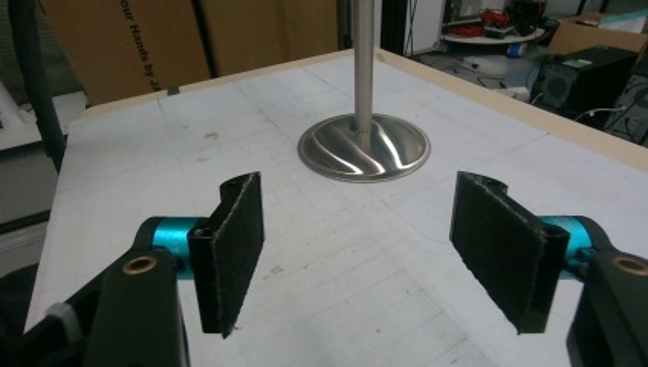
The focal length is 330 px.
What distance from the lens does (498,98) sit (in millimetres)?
483

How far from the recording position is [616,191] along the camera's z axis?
29.1 cm

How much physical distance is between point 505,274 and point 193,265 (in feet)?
0.232

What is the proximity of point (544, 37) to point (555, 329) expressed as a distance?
11.432 feet

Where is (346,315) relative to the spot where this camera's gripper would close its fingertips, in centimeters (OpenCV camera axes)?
(0.6, 7.8, 10.0)

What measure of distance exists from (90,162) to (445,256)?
1.302 feet

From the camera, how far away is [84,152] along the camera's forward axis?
1.337 ft

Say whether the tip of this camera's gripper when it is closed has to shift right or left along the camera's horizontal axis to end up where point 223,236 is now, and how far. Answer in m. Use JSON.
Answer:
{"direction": "left", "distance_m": 0.030}

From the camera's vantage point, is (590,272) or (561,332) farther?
(561,332)

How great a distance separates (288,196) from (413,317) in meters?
0.156

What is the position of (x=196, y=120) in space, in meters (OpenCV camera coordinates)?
(-0.178, -0.088, 0.463)

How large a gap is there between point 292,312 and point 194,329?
0.063 meters

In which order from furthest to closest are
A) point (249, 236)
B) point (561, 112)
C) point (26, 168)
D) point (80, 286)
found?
point (26, 168) > point (561, 112) > point (80, 286) > point (249, 236)

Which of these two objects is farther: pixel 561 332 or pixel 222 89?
pixel 222 89

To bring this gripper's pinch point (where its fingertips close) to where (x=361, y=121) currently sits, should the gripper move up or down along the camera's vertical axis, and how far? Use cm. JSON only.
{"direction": "up", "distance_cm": 7.2}

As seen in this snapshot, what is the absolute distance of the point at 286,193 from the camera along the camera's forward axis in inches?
12.51

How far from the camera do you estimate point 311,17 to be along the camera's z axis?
1892 mm

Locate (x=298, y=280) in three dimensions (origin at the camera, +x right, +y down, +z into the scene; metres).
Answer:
(-0.018, 0.069, 0.236)

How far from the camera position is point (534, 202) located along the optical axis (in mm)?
287

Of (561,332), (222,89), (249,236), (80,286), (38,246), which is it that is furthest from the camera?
(38,246)

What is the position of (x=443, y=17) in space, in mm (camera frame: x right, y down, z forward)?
(970, -1334, 2664)

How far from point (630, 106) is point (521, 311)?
1.856 metres

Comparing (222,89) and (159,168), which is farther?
(222,89)

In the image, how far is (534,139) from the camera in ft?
1.208

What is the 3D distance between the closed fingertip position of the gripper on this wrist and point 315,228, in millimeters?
168

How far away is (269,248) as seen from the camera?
0.262 metres

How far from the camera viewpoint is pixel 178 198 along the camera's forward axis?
1.058 feet
